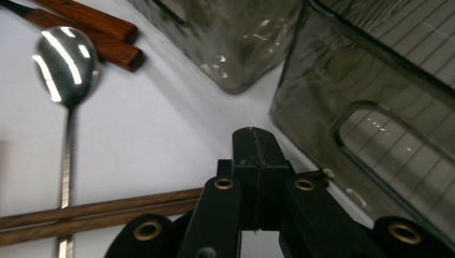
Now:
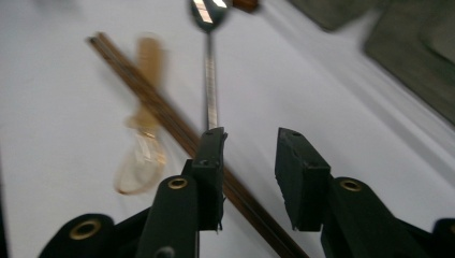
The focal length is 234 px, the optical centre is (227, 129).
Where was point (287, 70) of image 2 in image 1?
[176, 160]
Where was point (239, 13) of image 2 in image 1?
[116, 71]
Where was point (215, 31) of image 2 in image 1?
[80, 105]
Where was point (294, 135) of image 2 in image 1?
on the gripper
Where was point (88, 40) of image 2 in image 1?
out of view
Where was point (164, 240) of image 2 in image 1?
on the gripper
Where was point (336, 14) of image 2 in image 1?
[233, 75]
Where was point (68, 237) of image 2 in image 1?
on the gripper
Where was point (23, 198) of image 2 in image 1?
out of view
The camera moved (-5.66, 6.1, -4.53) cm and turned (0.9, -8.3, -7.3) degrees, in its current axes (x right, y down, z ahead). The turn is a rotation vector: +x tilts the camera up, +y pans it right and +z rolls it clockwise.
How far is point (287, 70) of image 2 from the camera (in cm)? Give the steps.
In image 1: (176, 160)
Lens distortion: small
Corrected for the turn = (176, 160) rotated by (-0.9, 8.3, 7.3) degrees = (207, 159)
Disparity in y = 159 - 70 = 89 px
Pixels from centre = 159 - 129 = 30 px
Depth = (focal length · move down - pixels from centre · move ahead) / disparity = (234 · 6.1 - 30 · (-4.53)) / 89 = (1427.4 - (-135.9)) / 89 = 1563.3 / 89 = 17.6 cm
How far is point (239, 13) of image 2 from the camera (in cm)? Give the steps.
In image 1: (116, 71)
Lens distortion: small
Corrected for the turn = (116, 71) rotated by (-0.9, 8.3, 7.3) degrees = (163, 67)
Disparity in x = 163 - 239 = -76 px
Pixels from centre = 163 - 227 = -64 px
Depth = (focal length · move right - pixels from centre · move ahead) / disparity = (234 · (-5.66) - (-64) · (-4.53)) / (-76) = (-1324.44 - 289.92) / (-76) = -1614.36 / (-76) = 21.2 cm
